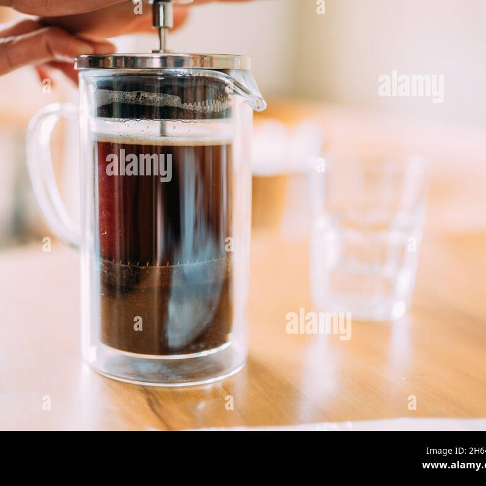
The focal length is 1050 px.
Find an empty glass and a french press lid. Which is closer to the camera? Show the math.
Empty glass: pixel (366, 235), depth ≈ 77.5 cm
French press lid: pixel (161, 53), depth ≈ 60.5 cm
Compare the depths: 60.5 < 77.5
Answer: french press lid
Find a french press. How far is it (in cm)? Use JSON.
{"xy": [159, 206], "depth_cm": 61.4}
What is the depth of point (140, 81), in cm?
60.3
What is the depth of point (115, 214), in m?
0.625
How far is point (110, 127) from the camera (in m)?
0.615
